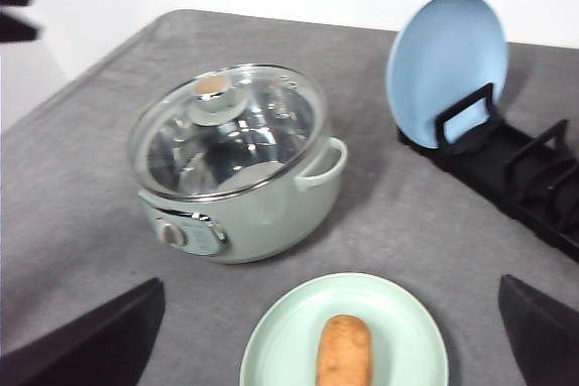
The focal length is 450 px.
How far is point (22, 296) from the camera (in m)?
0.588
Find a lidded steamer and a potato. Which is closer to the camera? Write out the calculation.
Lidded steamer: at (243, 206), depth ~ 47.5 cm
Potato: at (343, 363), depth ~ 41.5 cm
Comparison: 41.5 < 47.5
Closer: potato
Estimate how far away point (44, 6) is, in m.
1.378
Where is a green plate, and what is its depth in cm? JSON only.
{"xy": [277, 370], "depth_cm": 46.5}
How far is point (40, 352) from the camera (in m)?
0.085
